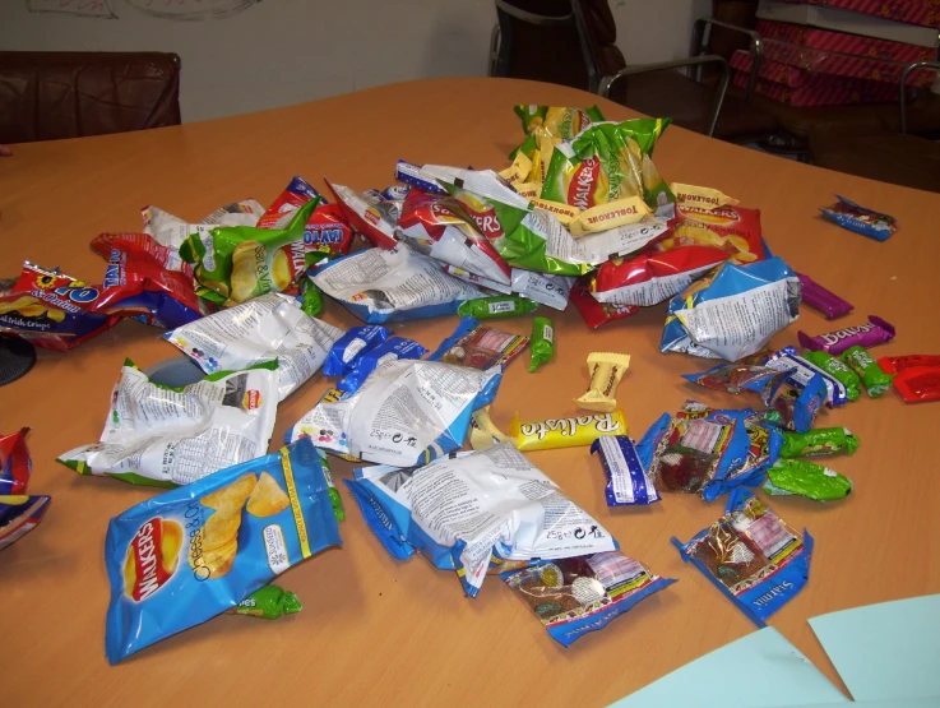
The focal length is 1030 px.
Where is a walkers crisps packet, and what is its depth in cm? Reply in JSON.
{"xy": [212, 546], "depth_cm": 65.0}
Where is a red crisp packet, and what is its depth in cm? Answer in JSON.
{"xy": [147, 282], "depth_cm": 83.1}
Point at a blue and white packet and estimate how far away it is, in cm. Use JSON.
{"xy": [475, 512], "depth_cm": 66.2}
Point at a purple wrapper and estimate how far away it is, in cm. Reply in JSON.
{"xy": [850, 337], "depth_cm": 85.6}
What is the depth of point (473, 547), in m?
0.639
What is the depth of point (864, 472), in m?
0.743
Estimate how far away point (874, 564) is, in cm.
67.7
